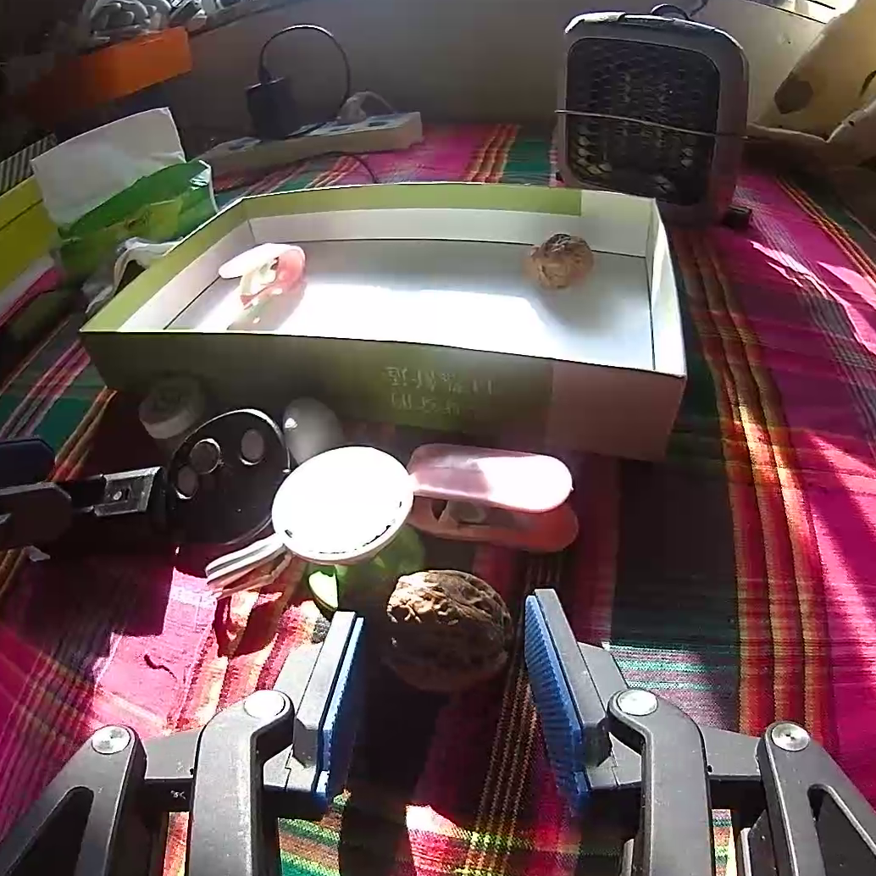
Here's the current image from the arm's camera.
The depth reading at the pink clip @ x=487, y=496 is 129 mm.
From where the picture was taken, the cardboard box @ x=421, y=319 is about 218 mm away.
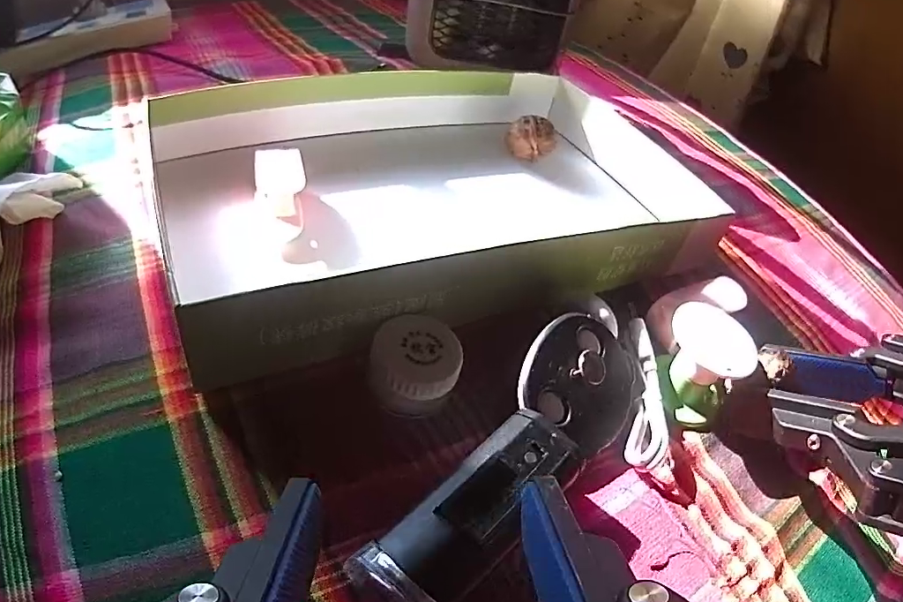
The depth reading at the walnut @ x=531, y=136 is 265 mm.
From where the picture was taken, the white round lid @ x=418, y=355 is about 156 mm away.
